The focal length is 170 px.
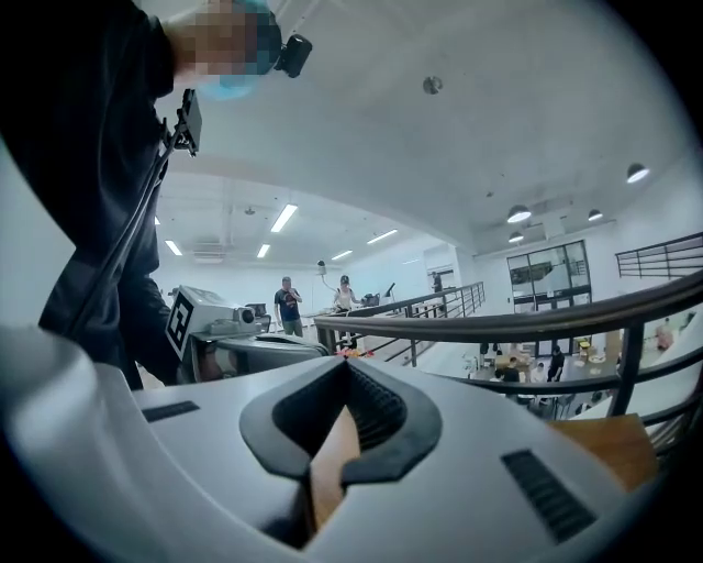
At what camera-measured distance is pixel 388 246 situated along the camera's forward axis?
247.32 inches

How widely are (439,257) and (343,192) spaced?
4970 mm

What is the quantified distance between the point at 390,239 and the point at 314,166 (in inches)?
203.94

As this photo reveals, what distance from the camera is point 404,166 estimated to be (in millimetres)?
2521

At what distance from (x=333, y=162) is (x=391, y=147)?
4.822 ft

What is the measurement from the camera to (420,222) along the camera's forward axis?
2.64 m

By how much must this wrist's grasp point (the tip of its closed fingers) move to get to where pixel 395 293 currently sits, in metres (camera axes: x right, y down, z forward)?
(1.708, 0.470, 5.740)

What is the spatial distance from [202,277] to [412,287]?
295.94 inches

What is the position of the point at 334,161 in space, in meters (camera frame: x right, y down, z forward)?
(-0.153, -1.260, 1.565)

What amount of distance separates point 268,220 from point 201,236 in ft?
8.03

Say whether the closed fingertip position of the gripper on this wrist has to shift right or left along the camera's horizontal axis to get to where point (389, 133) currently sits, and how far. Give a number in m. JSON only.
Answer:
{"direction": "right", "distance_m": 0.631}

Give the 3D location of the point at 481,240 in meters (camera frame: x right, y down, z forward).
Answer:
(5.478, -1.579, 5.700)

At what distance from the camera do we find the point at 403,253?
5838 mm

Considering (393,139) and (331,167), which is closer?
(331,167)

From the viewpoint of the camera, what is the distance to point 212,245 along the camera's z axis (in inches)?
193.82

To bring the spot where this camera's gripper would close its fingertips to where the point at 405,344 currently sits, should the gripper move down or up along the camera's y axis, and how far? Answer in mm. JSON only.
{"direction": "down", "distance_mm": 875}

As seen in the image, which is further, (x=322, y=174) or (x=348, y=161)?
(x=348, y=161)

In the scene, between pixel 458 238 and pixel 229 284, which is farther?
pixel 229 284

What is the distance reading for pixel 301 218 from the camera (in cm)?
483.6

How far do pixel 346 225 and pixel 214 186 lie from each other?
4.13m

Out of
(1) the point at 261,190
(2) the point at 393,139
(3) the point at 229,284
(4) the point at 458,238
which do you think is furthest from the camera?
(3) the point at 229,284

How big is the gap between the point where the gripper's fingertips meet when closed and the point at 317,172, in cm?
168.7

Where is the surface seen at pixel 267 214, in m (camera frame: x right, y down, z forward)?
(-2.287, -1.790, 4.245)

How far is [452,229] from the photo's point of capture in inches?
148.55

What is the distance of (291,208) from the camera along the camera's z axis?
287.7cm

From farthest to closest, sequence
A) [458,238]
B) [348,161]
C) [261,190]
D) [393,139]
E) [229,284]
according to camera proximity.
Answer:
1. [229,284]
2. [458,238]
3. [261,190]
4. [393,139]
5. [348,161]

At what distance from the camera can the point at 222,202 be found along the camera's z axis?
122.22 inches
